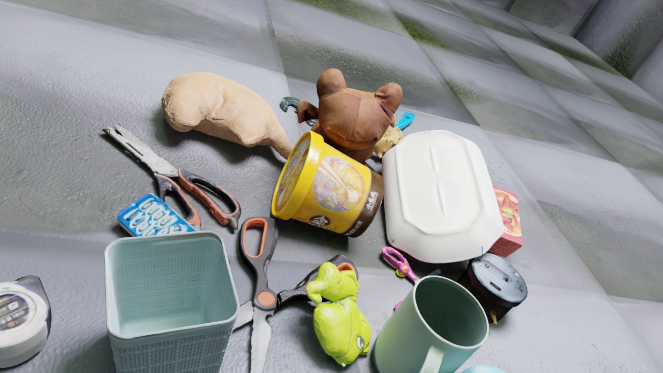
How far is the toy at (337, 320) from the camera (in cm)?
49.5
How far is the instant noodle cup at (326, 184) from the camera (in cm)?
62.0
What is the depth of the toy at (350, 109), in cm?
68.8
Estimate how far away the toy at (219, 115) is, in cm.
70.4
